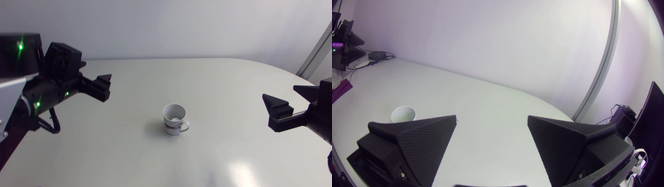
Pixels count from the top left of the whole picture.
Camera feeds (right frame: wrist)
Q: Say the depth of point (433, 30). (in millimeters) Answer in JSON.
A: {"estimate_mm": 690}
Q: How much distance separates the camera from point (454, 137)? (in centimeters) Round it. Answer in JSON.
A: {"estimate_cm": 36}
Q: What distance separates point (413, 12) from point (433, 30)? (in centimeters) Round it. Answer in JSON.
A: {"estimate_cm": 27}
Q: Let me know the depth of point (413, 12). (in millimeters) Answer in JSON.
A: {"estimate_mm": 628}
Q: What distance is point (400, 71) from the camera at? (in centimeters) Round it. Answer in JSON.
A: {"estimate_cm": 63}
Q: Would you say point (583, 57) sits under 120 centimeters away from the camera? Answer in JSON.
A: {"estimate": true}
